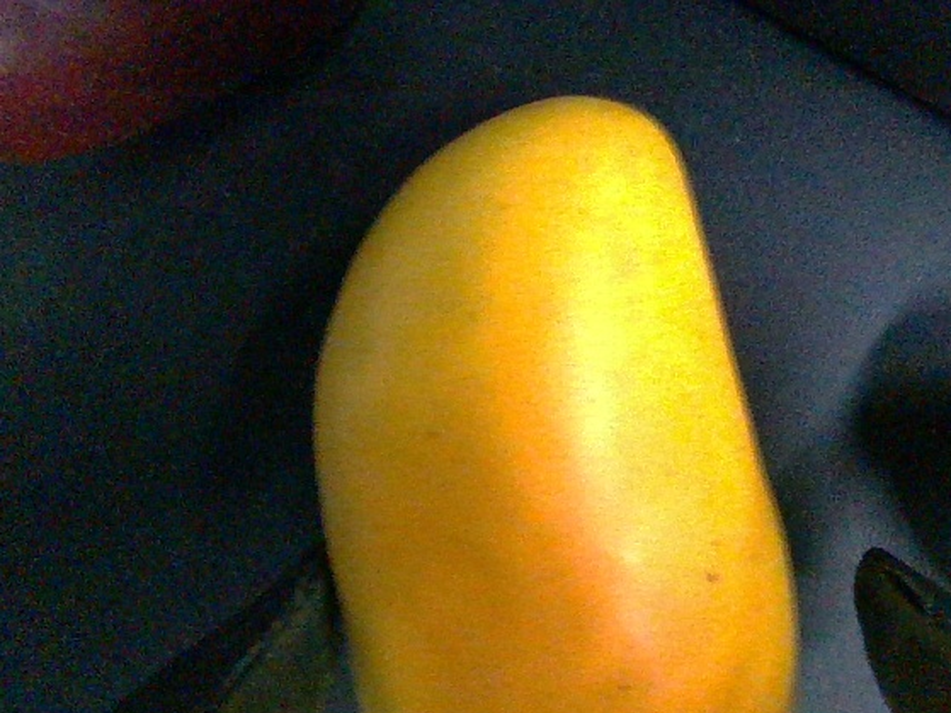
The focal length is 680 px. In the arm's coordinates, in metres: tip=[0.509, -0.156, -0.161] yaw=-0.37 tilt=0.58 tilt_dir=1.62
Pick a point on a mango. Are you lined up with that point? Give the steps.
Mango: pixel (545, 443)
Spot straight below the gripper: (598, 568)
Gap right in the image ≈ 0.000 m
Gap up in the image ≈ 0.019 m
Image right, in the arm's axes = (cos(yaw), sin(yaw)) = (cos(-0.37), sin(-0.37)) = (0.932, -0.362)
Image up, in the arm's axes = (-sin(yaw), cos(yaw)) = (0.362, 0.932)
Move = gap right × image right + gap up × image up = 0.000 × (0.932, -0.362) + 0.019 × (0.362, 0.932) = (0.007, 0.018) m
Target = tip + move = (0.509, -0.156) + (0.007, 0.018) = (0.516, -0.138) m
Length of the move = √(0.007² + 0.018²) = 0.019 m
Lined up (within 0.02 m)? 0.019 < 0.02, so yes
